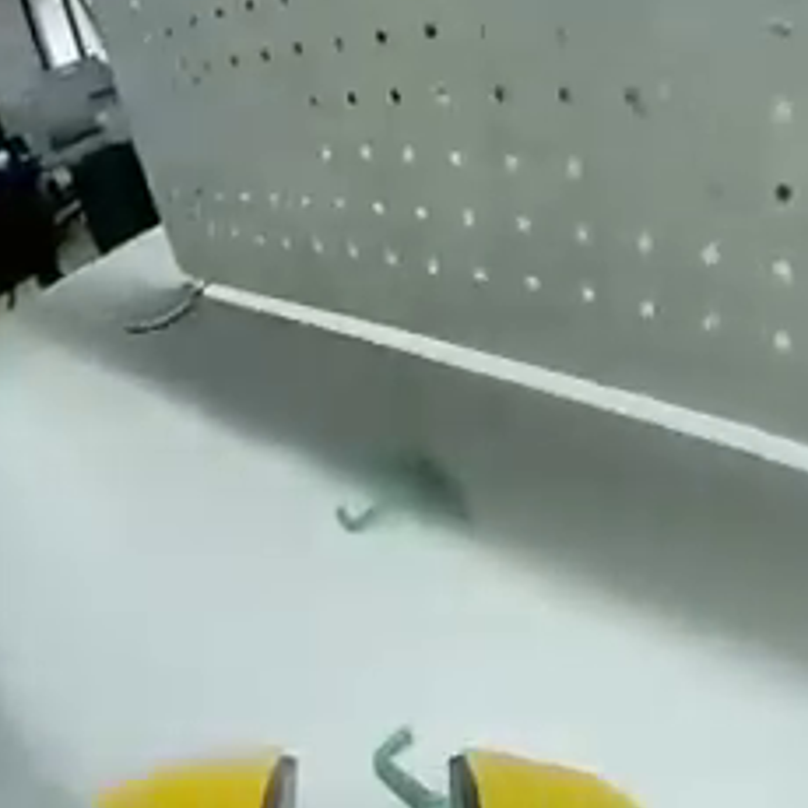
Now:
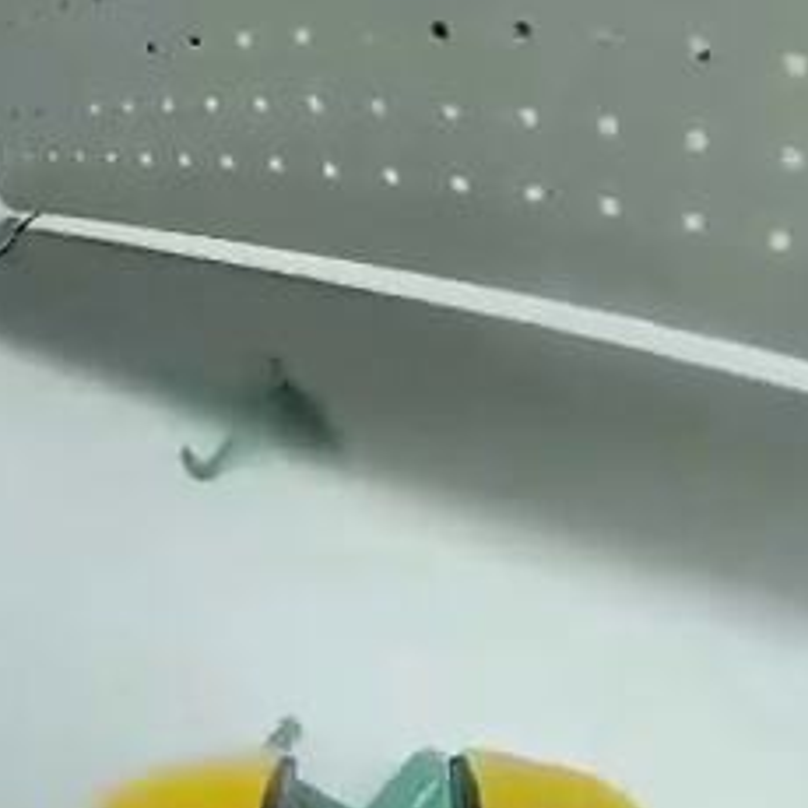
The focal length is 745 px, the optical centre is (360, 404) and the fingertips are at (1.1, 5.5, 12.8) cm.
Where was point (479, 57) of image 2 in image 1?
[605, 187]
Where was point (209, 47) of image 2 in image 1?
[374, 147]
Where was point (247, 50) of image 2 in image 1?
[407, 153]
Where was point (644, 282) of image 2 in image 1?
[735, 386]
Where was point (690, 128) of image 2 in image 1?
[777, 258]
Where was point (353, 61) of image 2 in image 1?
[500, 179]
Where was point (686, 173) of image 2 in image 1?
[774, 296]
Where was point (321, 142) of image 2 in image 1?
[473, 250]
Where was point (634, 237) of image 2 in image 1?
[728, 350]
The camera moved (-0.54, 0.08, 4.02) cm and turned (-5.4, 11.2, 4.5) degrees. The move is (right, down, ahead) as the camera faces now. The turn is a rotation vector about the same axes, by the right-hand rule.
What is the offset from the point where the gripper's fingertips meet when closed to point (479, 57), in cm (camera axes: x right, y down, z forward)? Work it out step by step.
Match in image 1: (605, 187)
Lens distortion: too large to triangulate
Depth by eye ≈ 19.6 cm
Right of the camera ≈ 3.4 cm
Down from the camera ≈ -10.0 cm
Offset = (right, down, depth) - fingertips = (3.4, -10.0, 19.6) - (1.1, 5.5, 12.8) = (2.3, -15.5, 6.8) cm
Between the fingers? no
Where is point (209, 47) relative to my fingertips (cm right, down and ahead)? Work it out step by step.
Match in image 1: (374, 147)
Lens distortion: too large to triangulate
Depth by eye ≈ 24.6 cm
Right of the camera ≈ -5.5 cm
Down from the camera ≈ -13.1 cm
Offset = (right, down, depth) - fingertips = (-5.5, -13.1, 24.6) - (1.1, 5.5, 12.8) = (-6.6, -18.6, 11.8) cm
Between the fingers? no
